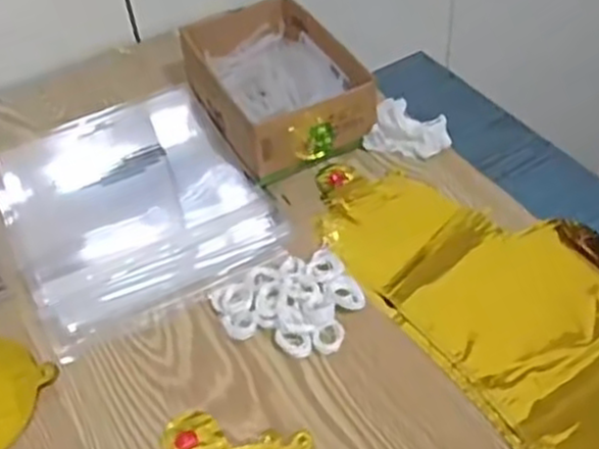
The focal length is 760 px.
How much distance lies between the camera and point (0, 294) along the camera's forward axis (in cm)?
61.0

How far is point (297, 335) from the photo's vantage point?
1.852 ft

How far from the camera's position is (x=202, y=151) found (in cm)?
74.2

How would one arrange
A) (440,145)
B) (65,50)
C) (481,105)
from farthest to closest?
(65,50), (481,105), (440,145)

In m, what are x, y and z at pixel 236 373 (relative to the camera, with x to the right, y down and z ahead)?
(-0.046, 0.109, 0.552)

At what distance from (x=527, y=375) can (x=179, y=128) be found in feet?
1.355

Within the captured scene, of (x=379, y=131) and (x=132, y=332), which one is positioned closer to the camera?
(x=132, y=332)

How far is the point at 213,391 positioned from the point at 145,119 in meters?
0.329

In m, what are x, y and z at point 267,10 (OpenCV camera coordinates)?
(-0.032, -0.220, 0.781)

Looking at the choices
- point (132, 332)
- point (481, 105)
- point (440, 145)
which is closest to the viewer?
point (132, 332)

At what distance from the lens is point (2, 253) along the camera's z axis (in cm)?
65.1

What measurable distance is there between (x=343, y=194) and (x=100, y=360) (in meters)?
0.256

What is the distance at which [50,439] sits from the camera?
52.4cm

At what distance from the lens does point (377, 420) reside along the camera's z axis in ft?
1.702

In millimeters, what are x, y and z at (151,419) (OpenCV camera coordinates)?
(-103, 136, 530)

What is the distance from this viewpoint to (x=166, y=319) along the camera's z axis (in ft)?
1.944

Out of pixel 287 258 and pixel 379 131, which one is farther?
pixel 379 131

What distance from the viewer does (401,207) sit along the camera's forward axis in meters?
0.645

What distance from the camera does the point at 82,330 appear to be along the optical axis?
581 millimetres

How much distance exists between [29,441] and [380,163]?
1.229 ft

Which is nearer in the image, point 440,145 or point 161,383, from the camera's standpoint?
point 161,383

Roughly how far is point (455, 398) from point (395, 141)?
0.890 feet

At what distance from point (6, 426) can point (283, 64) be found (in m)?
0.415
